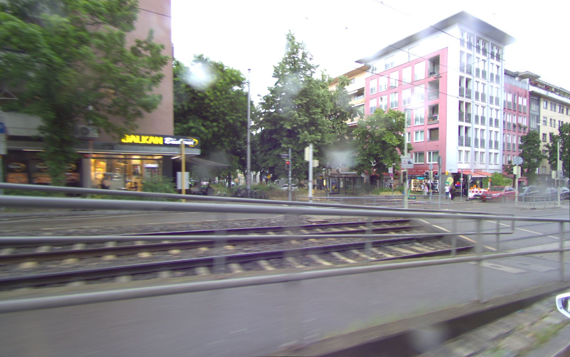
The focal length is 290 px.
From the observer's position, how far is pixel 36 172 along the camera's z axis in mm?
15915

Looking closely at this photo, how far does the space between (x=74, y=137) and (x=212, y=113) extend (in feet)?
37.9

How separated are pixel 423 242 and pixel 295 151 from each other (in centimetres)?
1557

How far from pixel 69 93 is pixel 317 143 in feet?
61.1

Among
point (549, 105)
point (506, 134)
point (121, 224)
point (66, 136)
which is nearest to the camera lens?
point (121, 224)

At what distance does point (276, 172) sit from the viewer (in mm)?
25780

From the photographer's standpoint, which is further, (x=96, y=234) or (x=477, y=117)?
(x=477, y=117)

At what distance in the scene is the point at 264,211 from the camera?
15.2 meters

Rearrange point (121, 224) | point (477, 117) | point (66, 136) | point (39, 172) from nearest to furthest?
point (121, 224), point (66, 136), point (39, 172), point (477, 117)

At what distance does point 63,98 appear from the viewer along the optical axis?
39.1 ft

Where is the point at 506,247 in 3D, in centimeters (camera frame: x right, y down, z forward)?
(553, 161, 738)

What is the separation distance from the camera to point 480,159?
40.0m

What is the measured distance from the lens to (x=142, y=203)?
14.7 metres

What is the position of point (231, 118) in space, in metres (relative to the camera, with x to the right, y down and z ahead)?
(-4.70, -5.06, 24.77)

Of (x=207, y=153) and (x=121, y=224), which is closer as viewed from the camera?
(x=121, y=224)

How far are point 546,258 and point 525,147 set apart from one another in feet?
140

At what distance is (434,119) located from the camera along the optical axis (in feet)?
124

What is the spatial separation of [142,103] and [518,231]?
15521 mm

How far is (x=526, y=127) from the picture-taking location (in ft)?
155

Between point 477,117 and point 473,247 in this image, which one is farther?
point 477,117

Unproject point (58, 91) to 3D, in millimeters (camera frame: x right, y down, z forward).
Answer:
(-10130, -3778, 12932)

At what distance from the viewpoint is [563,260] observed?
6.06 m

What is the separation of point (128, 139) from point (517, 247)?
1813 cm
